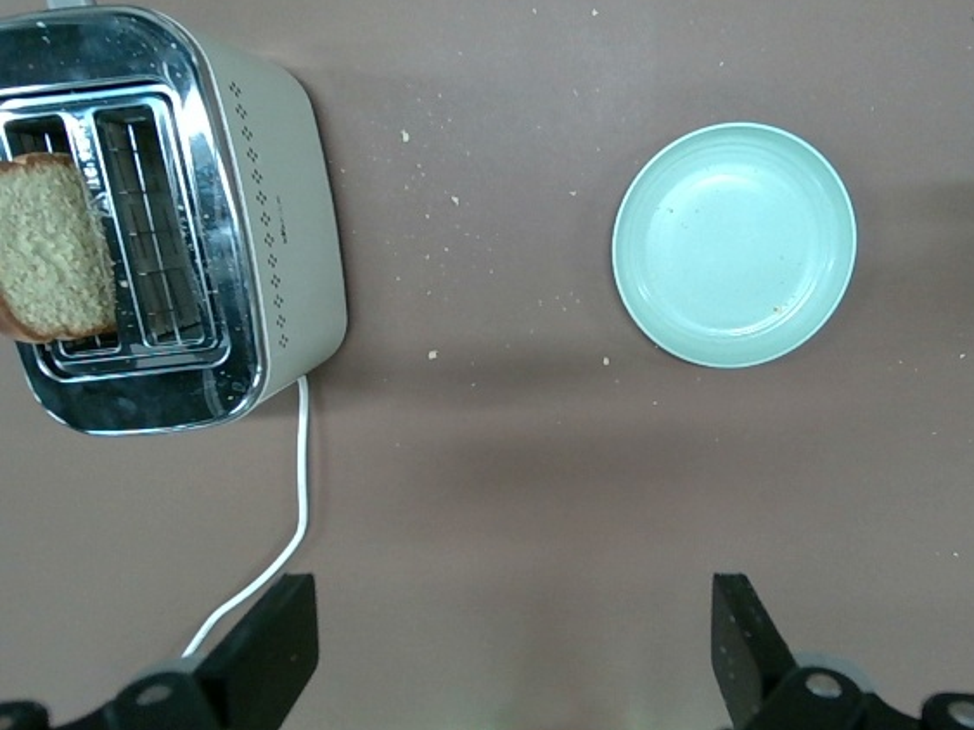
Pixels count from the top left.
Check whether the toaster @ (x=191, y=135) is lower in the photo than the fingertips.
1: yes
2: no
2
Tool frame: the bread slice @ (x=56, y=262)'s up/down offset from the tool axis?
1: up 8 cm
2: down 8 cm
1
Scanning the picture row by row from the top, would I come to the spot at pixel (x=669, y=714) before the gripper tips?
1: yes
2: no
2
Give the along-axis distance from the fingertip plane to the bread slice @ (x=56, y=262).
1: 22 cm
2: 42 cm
1
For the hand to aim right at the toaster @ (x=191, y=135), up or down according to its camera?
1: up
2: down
1
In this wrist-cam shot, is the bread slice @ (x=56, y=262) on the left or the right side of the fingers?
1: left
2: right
1
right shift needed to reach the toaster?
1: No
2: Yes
1
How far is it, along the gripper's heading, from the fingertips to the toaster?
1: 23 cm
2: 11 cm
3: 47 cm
1
